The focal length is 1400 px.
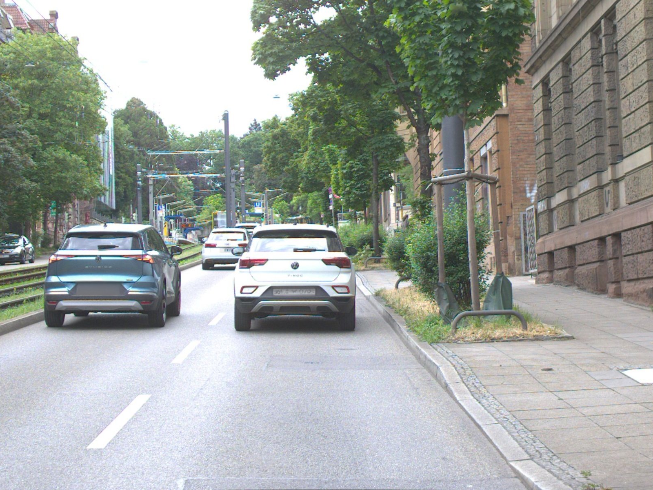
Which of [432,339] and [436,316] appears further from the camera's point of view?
[436,316]

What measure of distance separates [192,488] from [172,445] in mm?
1667

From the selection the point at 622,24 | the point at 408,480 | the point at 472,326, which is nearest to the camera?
the point at 408,480

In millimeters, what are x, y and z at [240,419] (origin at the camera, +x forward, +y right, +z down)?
(11266, -694, 1398)

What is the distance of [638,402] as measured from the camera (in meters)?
11.2

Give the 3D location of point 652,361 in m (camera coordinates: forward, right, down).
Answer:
(13.75, 3.20, 1.14)

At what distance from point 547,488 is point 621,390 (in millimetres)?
4288

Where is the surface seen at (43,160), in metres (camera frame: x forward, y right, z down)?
(75.38, -15.28, -4.53)

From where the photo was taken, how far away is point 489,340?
1618 cm

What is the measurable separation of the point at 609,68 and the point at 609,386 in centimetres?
1300

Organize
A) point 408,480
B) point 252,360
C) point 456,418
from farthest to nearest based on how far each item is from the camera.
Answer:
1. point 252,360
2. point 456,418
3. point 408,480

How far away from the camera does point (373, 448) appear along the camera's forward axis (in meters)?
9.73

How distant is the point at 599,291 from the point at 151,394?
13.6m

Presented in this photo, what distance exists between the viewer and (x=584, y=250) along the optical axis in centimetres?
2676

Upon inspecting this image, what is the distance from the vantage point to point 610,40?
24.2 m

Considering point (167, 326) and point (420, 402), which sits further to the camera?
point (167, 326)

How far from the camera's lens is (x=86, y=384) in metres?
13.6

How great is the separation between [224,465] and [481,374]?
4672 mm

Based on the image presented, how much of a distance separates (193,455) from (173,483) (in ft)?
3.23

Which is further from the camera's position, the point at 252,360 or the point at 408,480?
the point at 252,360

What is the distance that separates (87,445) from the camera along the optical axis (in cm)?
984

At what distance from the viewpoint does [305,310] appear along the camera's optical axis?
63.3 ft

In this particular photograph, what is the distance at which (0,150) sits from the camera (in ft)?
228
